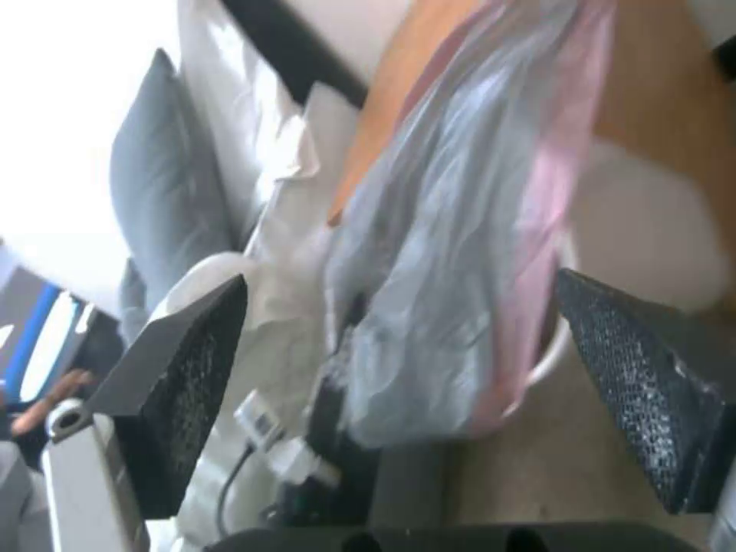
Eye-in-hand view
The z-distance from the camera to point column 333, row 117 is 0.792 metres.
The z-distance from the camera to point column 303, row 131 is 0.709 metres.
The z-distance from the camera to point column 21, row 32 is 0.907 metres.
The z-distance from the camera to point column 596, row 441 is 0.581 metres.
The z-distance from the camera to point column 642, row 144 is 0.385 metres.
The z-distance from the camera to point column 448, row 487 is 0.744 metres.
